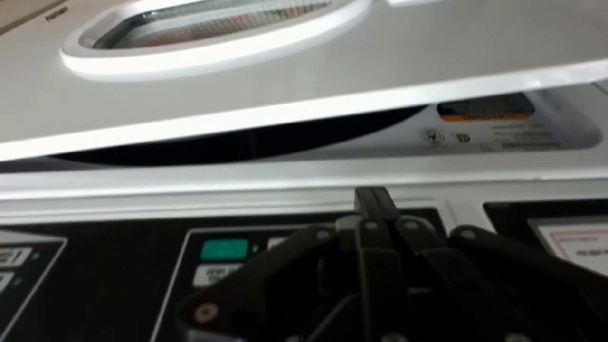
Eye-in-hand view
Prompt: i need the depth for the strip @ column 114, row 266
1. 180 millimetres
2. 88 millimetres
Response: 1.

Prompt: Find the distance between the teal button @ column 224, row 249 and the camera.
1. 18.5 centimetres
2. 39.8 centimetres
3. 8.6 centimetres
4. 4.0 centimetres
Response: 1.

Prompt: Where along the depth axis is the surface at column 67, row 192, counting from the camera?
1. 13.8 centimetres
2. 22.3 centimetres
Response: 2.

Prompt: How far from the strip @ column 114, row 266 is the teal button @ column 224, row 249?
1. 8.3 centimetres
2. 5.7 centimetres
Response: 2.

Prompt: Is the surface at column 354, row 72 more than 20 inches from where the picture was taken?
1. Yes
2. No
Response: 2.

